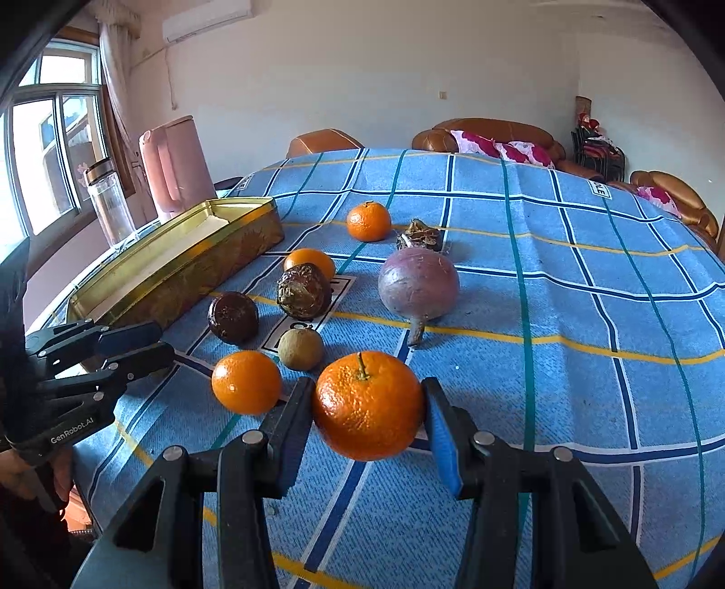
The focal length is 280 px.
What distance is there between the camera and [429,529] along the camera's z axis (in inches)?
3.48

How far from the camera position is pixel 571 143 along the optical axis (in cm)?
260.0

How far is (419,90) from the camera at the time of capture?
2034mm

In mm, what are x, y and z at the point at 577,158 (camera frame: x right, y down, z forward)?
(2797, -2027, 2440)

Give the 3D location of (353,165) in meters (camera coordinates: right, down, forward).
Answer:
(-0.020, -0.239, 0.408)

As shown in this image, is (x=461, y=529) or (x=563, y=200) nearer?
(x=461, y=529)

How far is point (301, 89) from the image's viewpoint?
180.6 centimetres

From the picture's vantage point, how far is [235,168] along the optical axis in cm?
208.1

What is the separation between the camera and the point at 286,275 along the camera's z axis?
192 millimetres

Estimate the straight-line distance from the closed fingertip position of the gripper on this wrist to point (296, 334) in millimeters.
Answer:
54

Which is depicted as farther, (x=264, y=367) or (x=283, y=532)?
(x=264, y=367)

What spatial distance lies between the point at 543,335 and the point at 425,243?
0.412 feet

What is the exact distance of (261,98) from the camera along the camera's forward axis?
68.75 inches

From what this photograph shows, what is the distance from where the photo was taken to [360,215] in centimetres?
27.3

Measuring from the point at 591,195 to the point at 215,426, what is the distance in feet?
1.574

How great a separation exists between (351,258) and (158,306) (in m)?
0.197

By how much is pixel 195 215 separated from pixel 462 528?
1.644ft

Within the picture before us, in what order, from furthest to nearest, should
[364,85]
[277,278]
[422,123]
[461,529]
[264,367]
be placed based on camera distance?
[422,123]
[364,85]
[277,278]
[264,367]
[461,529]

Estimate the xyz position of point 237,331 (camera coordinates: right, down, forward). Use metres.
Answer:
(-0.090, 0.014, 0.180)

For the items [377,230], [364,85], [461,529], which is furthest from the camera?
[364,85]

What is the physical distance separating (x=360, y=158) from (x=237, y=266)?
0.274 m

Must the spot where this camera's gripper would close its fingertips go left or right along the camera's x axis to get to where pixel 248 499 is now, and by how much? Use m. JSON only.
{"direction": "left", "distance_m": 0.028}

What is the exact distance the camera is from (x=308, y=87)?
1.809 m

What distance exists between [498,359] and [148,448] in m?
0.226

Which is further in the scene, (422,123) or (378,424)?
(422,123)

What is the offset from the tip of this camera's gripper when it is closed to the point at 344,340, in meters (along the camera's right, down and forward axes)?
(-0.015, -0.018, 0.052)

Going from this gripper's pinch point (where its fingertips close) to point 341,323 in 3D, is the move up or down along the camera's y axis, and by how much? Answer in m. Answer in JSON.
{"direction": "up", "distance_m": 0.029}
